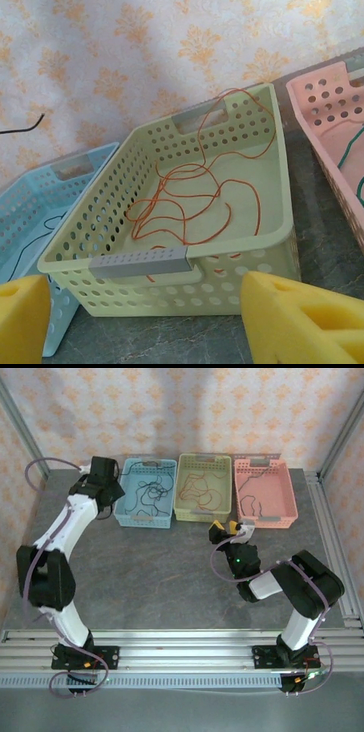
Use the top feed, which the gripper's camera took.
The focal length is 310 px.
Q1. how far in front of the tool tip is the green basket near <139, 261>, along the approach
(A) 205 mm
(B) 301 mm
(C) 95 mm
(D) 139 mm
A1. C

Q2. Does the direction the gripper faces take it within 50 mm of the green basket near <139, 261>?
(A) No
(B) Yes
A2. A

